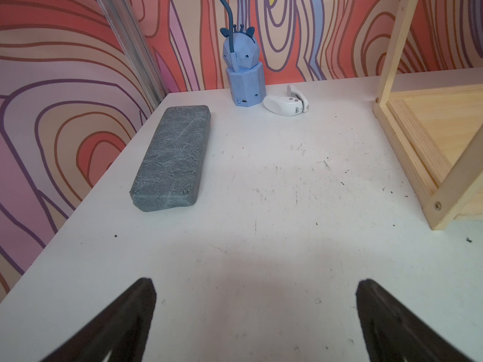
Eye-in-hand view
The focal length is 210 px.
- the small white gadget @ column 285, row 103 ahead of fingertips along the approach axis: 26.0 cm.
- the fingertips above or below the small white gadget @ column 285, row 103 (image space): Below.
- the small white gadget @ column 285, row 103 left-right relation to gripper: Right.
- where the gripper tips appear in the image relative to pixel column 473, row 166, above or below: Below.
